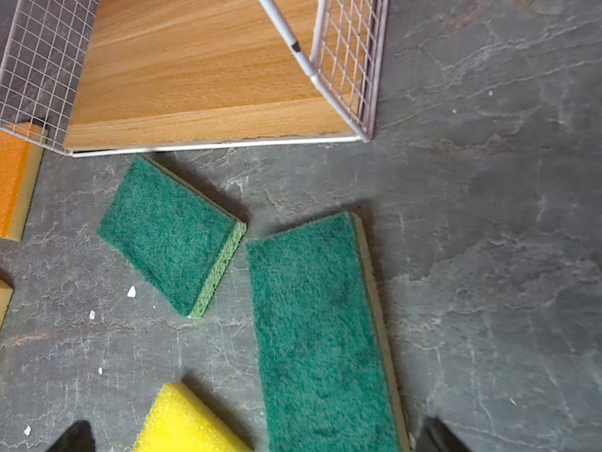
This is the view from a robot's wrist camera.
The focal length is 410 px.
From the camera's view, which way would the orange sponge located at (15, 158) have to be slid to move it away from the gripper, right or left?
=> left
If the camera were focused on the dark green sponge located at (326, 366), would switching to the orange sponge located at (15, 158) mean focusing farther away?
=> yes
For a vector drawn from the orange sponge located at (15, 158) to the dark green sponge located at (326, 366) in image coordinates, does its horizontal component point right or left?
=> right
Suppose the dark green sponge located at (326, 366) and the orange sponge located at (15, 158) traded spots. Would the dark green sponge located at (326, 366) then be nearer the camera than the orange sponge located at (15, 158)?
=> no
